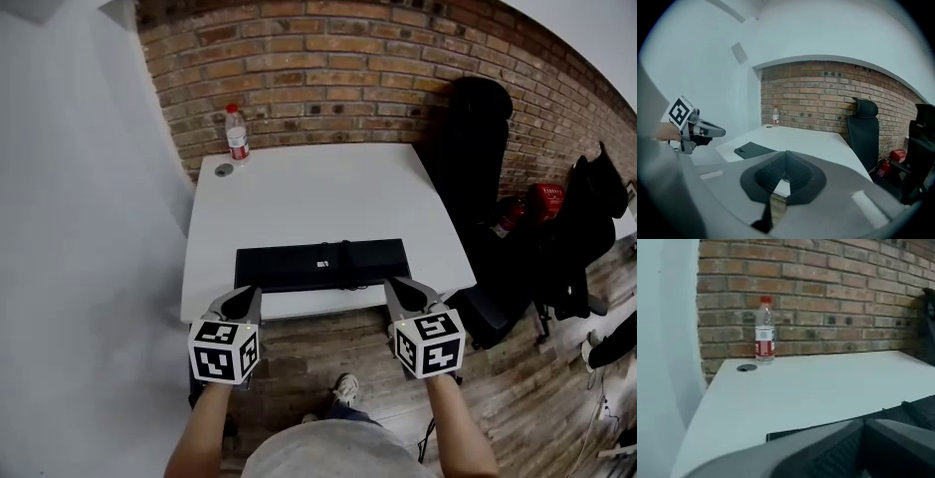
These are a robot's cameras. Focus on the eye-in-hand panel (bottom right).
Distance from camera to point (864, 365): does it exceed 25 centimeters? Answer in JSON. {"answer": true}
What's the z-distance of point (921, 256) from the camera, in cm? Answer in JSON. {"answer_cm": 58.9}
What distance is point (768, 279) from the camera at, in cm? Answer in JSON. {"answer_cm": 60.2}
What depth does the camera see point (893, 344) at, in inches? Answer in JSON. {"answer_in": 28.9}
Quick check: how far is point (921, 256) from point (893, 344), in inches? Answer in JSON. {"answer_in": 20.4}
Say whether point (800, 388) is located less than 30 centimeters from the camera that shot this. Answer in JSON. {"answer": false}
